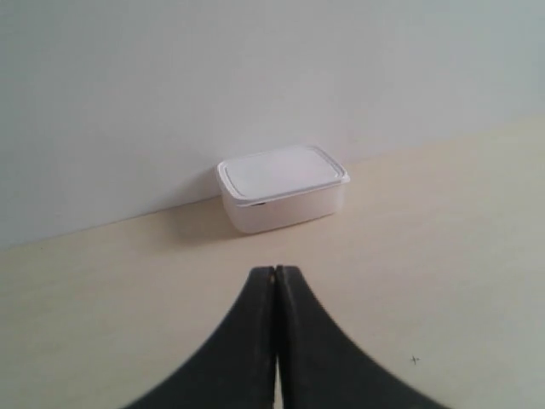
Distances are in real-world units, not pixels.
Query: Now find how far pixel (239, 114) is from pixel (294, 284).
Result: 55.3 centimeters
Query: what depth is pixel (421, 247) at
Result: 57.3 centimeters
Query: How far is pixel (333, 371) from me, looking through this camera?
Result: 6.8 centimeters
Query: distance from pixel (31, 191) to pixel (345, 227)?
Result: 44.0 centimeters
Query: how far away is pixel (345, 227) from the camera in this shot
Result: 61.8 centimeters
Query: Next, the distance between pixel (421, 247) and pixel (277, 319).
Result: 52.0 centimeters
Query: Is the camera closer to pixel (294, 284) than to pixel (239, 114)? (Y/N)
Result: Y
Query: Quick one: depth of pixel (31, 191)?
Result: 57.3 centimeters
